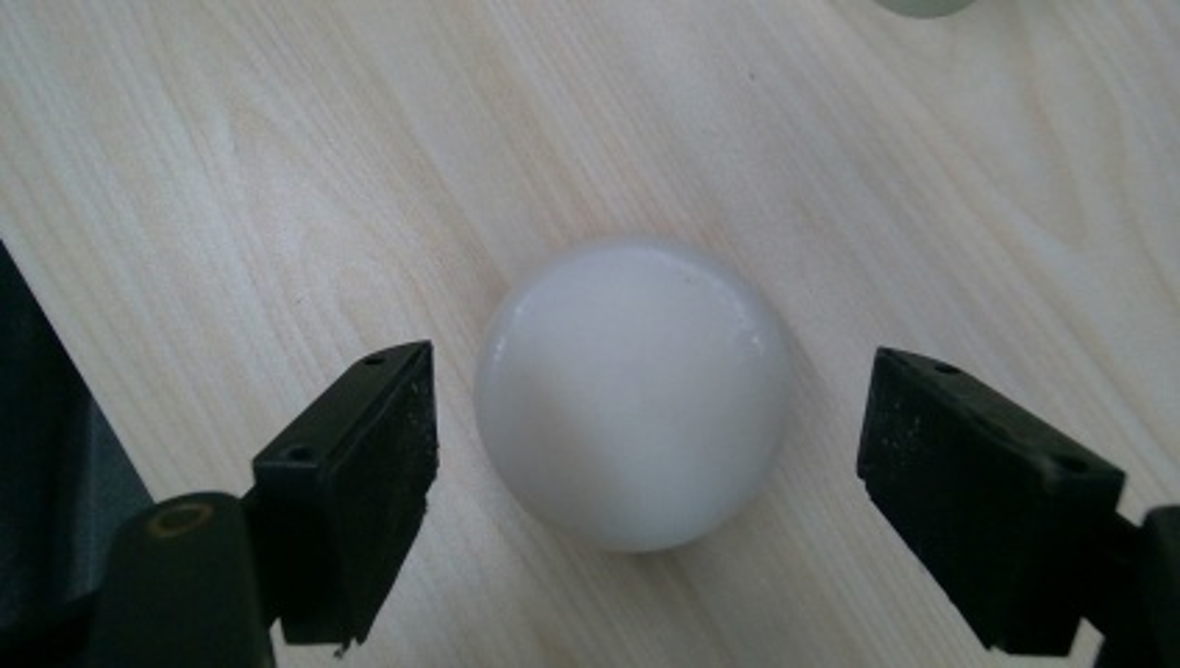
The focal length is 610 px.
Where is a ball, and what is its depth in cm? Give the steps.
Pixel: (635, 391)
Edges: (485, 344), (778, 442)
Span in pixels = sqrt((778 - 485)^2 + (442 - 344)^2) = 309 px
True span: about 6.2 cm
Depth = focal length * true span / span in pixels = 610 * 6.2 / 309 = 12.2 cm
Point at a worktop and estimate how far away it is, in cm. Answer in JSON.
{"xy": [279, 168], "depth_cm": 15.6}
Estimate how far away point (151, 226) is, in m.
0.155
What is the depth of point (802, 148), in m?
0.156
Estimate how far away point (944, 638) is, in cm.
15.3
